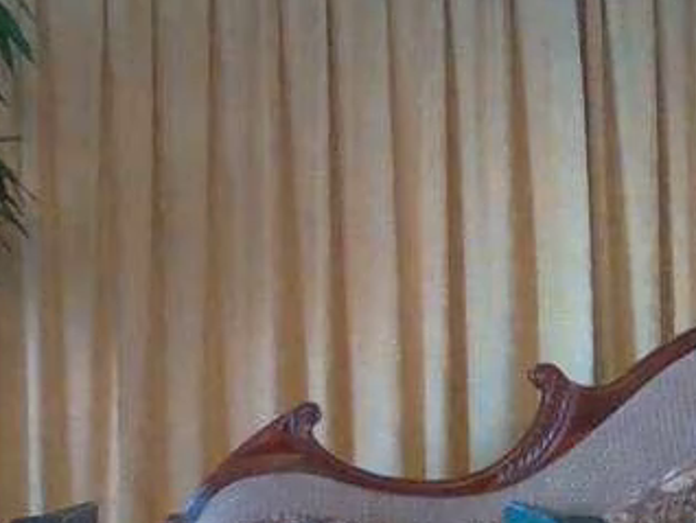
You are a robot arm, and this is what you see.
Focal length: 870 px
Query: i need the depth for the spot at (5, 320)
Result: The photo places the spot at (5, 320) at a depth of 2.53m.
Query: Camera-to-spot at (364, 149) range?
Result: Relative to the camera, the spot at (364, 149) sits at a depth of 2.60m.
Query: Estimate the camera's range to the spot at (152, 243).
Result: The spot at (152, 243) appears at a camera distance of 2.57m.
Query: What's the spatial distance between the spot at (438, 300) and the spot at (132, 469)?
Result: Measured point to point, the spot at (438, 300) and the spot at (132, 469) are 1.04m apart.
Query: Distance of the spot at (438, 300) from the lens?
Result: The depth at the spot at (438, 300) is 2.57m.
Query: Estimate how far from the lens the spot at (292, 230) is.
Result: The depth at the spot at (292, 230) is 2.58m.
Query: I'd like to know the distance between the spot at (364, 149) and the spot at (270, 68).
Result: The distance from the spot at (364, 149) to the spot at (270, 68) is 0.38m.
